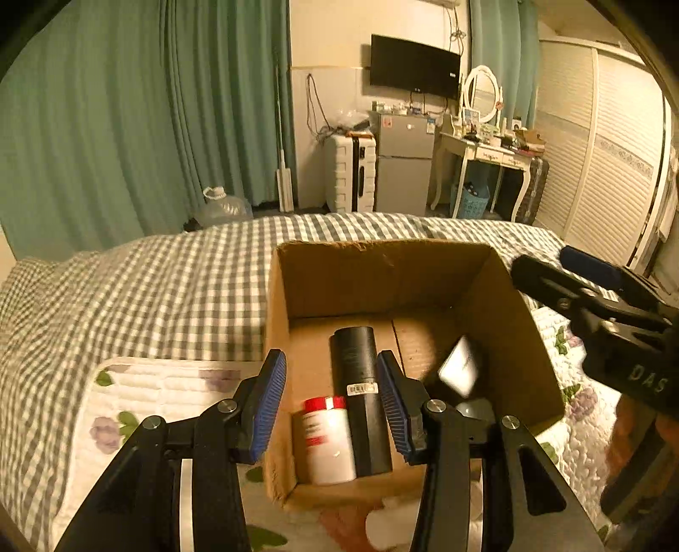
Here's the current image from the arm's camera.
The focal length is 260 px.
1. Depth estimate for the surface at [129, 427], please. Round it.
0.2 metres from the camera.
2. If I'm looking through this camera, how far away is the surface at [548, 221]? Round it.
Looks like 1.7 metres.
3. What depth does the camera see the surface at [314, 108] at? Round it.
1.6 metres, roughly.
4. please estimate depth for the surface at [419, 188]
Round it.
1.7 metres or so.
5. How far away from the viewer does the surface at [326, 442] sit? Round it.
About 0.2 metres from the camera.
